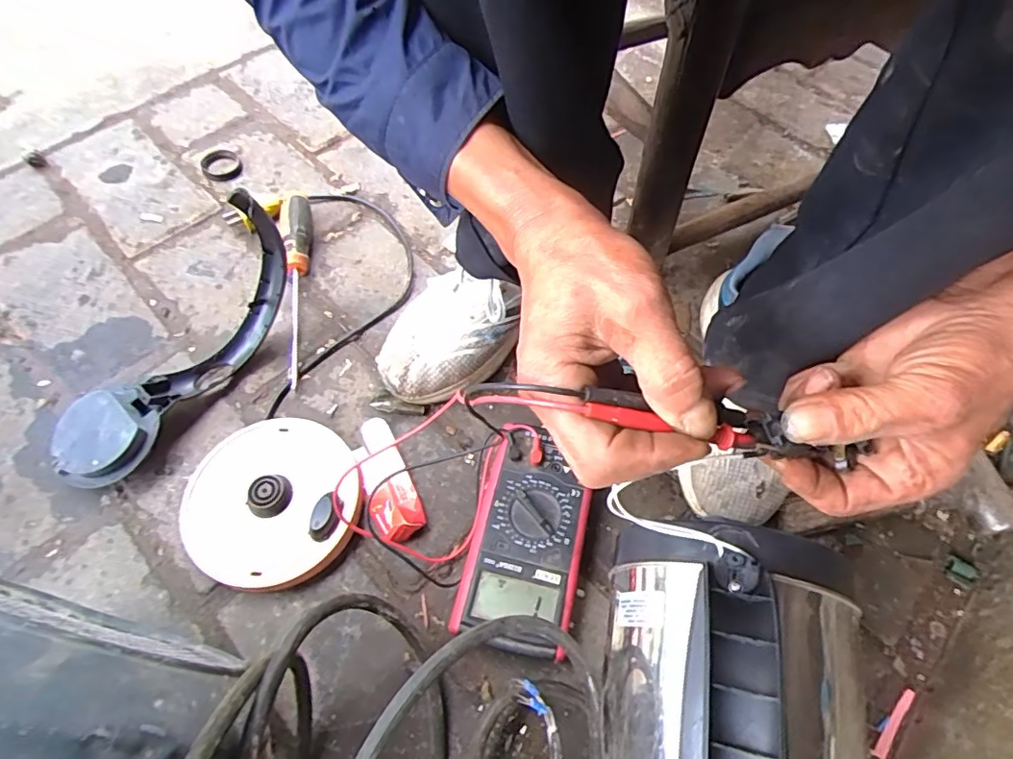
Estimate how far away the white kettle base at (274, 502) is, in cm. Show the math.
Endpoints: (178, 530), (352, 531)
Physical size ~ 14.6 cm
Size in the image = sqrt((352 - 178)**2 + (531 - 530)**2) = 174 px
Focal length ~ 540 px
Depth = focal length * physical size / size in the image = 540 * 14.6 / 174 = 45.3 cm
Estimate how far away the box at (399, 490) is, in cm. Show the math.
Endpoints: (360, 427), (408, 539)
Physical size ~ 10.6 cm
Size in the image = sqrt((408 - 360)**2 + (539 - 427)**2) = 122 px
Depth = focal length * physical size / size in the image = 540 * 10.6 / 122 = 46.9 cm
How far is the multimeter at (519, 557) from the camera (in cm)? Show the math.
Endpoints: (543, 431), (492, 646)
Physical size ~ 18.2 cm
Size in the image = sqrt((543 - 492)**2 + (646 - 431)**2) = 221 px
Depth = focal length * physical size / size in the image = 540 * 18.2 / 221 = 44.5 cm
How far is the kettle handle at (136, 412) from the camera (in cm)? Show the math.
Endpoints: (276, 226), (75, 487)
Physical size ~ 29.0 cm
Size in the image = sqrt((276 - 75)**2 + (487 - 226)**2) = 329 px
Depth = focal length * physical size / size in the image = 540 * 29.0 / 329 = 47.6 cm
